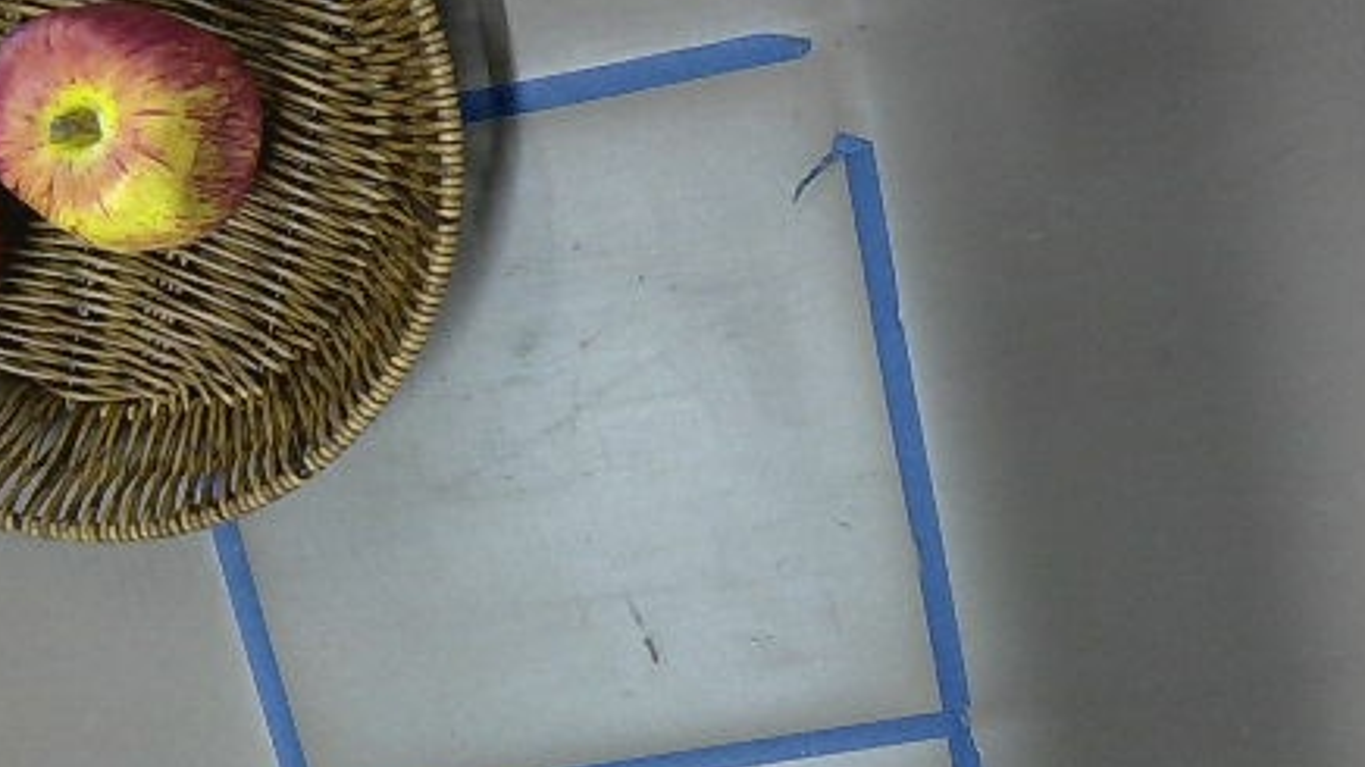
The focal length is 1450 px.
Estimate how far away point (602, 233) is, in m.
0.466
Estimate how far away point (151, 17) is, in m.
0.404
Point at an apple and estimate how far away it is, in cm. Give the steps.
Location: (123, 114)
Opposite edges: (67, 230), (173, 17)
Size in the image = √((173 - 67)² + (230 - 17)²) = 238 px
Actual size ≈ 6.6 cm
Distance from the camera = focal length · actual size / size in the image = 1450 · 6.6 / 238 = 40.2 cm
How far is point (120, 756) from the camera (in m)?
0.515
